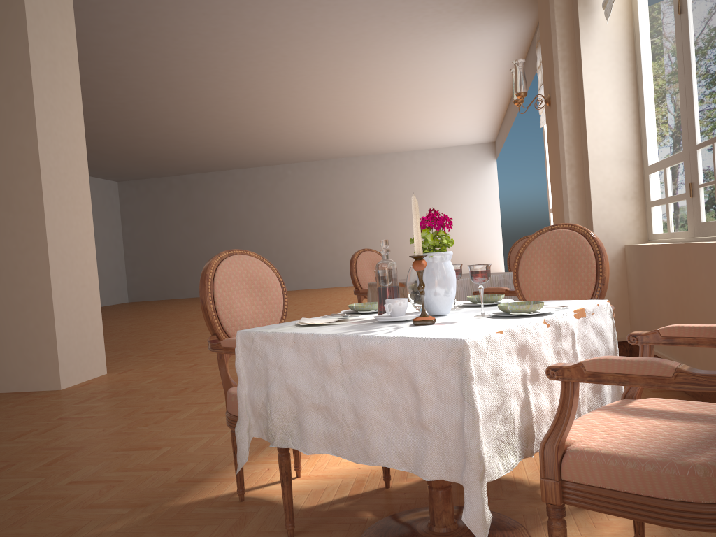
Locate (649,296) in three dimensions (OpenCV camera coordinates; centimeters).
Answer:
(179, 12, 381)

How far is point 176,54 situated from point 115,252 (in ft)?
41.0

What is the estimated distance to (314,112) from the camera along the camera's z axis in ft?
43.1

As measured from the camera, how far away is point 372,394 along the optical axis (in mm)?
1426

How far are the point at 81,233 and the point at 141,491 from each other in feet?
11.5

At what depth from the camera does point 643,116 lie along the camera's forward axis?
4.14 m

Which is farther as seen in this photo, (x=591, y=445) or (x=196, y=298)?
(x=196, y=298)

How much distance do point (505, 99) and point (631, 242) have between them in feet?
32.2

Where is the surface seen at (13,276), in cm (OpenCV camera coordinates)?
(-275, 0, 496)

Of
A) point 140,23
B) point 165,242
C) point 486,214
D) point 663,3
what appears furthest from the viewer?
point 165,242

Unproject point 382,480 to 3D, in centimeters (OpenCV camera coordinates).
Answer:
(9, 78, 238)

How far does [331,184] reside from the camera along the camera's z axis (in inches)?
763

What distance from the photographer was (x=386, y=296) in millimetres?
1755

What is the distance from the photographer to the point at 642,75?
410cm

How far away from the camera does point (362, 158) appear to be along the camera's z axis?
755 inches

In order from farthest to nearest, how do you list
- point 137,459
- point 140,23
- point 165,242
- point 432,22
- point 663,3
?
point 165,242
point 432,22
point 140,23
point 663,3
point 137,459

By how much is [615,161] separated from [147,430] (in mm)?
3467

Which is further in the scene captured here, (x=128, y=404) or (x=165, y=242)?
(x=165, y=242)

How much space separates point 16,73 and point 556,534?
5.20 m

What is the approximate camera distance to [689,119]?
336 cm

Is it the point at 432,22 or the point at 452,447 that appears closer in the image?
the point at 452,447

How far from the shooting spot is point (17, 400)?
4.64m

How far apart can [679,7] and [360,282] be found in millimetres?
2754
